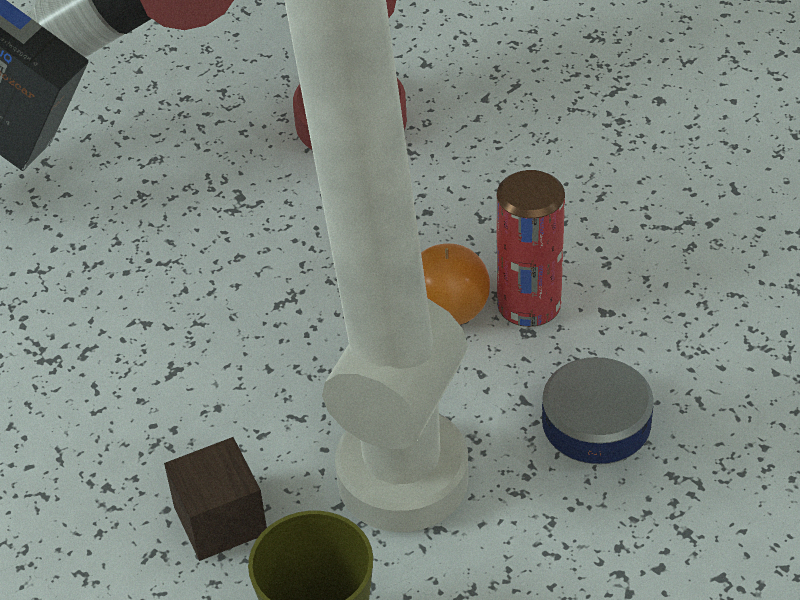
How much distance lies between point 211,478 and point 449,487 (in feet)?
0.575

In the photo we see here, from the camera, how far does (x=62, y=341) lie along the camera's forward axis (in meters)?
1.492

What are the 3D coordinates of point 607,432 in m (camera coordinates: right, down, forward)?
(0.156, 0.100, 1.359)

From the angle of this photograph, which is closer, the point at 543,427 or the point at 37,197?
the point at 543,427

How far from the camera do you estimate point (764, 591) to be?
129.9 centimetres

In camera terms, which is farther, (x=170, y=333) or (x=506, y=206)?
(x=170, y=333)

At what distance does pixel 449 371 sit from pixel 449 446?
10.1 centimetres

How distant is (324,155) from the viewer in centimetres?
111.0

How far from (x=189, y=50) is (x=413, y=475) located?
0.594m

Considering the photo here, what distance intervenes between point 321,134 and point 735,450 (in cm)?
47.4

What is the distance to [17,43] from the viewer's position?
3.901 feet

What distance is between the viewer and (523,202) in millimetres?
1389

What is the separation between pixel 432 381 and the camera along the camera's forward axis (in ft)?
4.113

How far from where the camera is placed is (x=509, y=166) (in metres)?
1.612

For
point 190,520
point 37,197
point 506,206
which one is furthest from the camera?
point 37,197

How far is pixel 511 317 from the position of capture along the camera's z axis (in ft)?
4.839

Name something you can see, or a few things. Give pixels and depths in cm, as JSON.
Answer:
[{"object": "can", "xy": [597, 410], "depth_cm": 137.4}]

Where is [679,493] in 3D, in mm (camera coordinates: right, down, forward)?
(211, 146, 1361)
